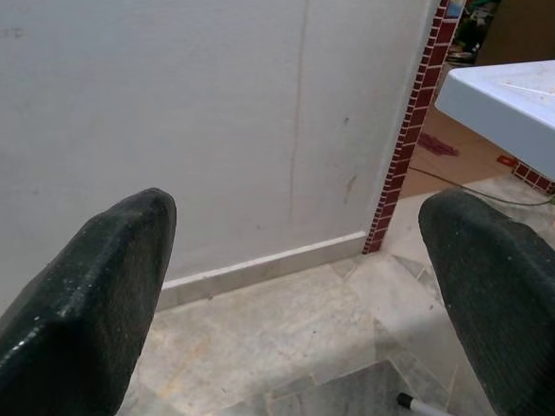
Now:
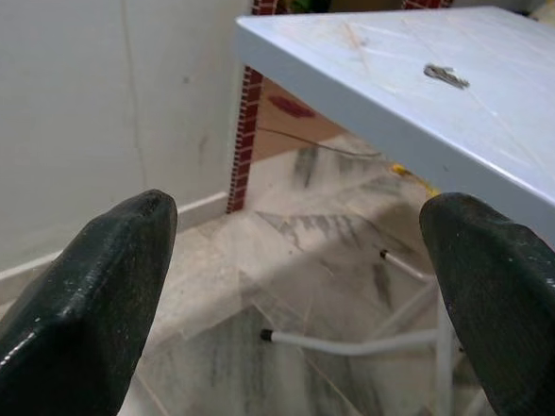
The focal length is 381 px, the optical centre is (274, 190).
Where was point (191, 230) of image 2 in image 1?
[325, 267]
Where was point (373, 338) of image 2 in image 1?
out of view
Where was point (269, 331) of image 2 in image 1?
[408, 397]
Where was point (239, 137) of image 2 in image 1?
[389, 178]
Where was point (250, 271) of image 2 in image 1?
[386, 321]
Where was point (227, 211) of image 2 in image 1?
[363, 252]
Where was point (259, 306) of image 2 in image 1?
[395, 363]
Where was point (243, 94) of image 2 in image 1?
[401, 135]
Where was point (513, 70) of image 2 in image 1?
out of view
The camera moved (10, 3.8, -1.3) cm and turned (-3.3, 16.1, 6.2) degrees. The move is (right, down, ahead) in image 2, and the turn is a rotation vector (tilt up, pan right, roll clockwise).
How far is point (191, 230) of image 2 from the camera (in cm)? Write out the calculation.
In image 1: (325, 267)
Lens distortion: small
Without the rotation = (325, 267) rotated by (3.3, -16.1, -6.2) degrees = (224, 244)
Parallax in x = 224 - 191 = 33 px
Pixels from centre = 224 - 274 = -50 px
Depth = (focal length · move right - pixels from centre · move ahead) / parallax = (381 · 10 - (-50) · (-1.3)) / 33 = (3810 - 65) / 33 = 3745 / 33 = 113.5 cm
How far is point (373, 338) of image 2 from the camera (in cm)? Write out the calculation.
In image 1: out of view, so can't triangulate
Depth ≈ 92.5 cm
